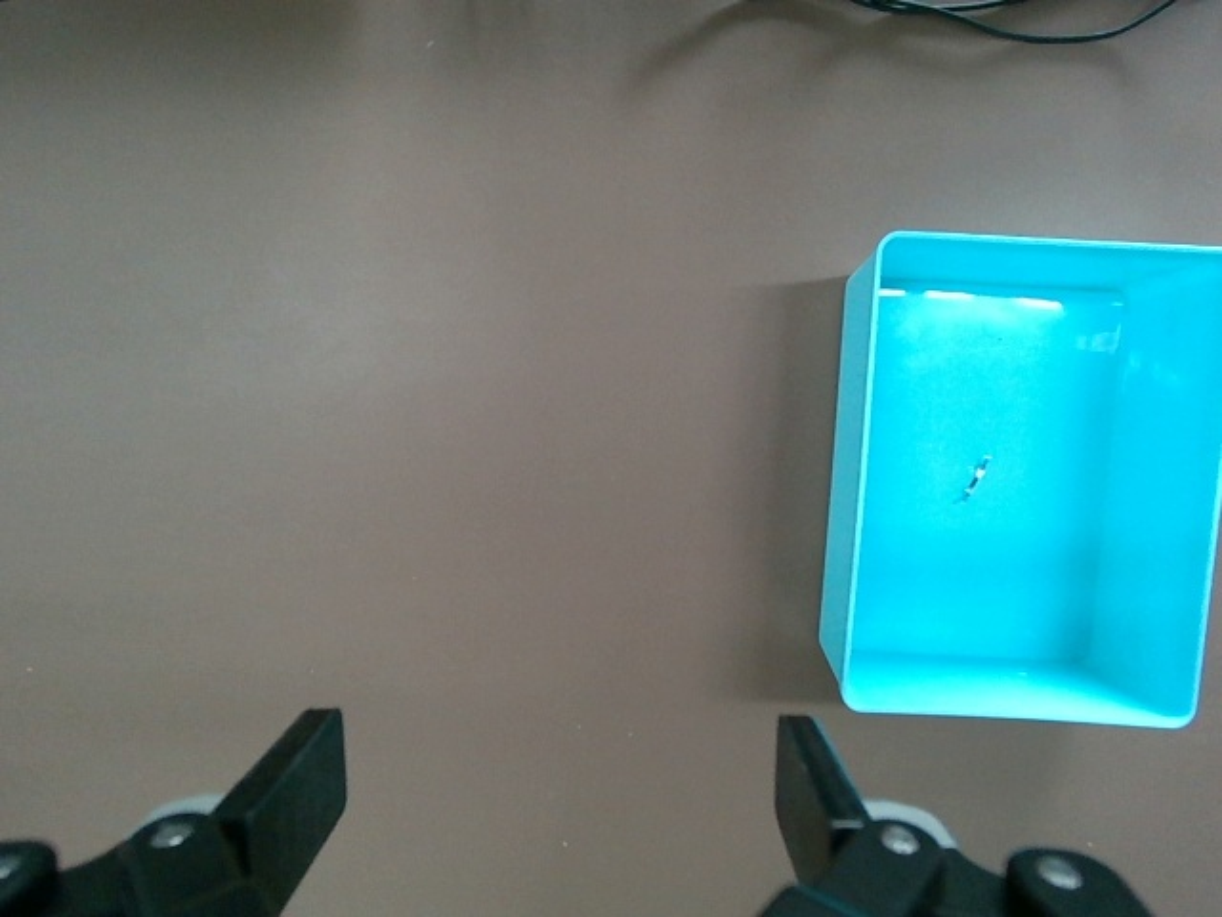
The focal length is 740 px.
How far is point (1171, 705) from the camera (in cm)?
49.6
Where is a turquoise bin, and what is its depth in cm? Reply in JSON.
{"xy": [1024, 514], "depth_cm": 58.7}
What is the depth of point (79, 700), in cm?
61.6
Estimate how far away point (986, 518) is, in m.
0.588
